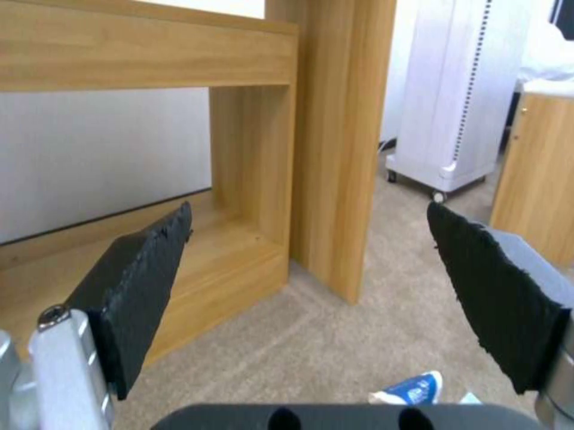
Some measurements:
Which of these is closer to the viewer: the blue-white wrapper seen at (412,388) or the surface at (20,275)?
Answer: The blue-white wrapper seen at (412,388)
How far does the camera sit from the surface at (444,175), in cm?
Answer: 123.2 centimeters
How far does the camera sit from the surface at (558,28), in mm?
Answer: 1752 millimeters
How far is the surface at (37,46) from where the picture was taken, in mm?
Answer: 356 millimeters
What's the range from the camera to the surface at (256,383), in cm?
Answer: 56.0 centimeters
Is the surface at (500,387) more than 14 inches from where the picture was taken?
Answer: Yes
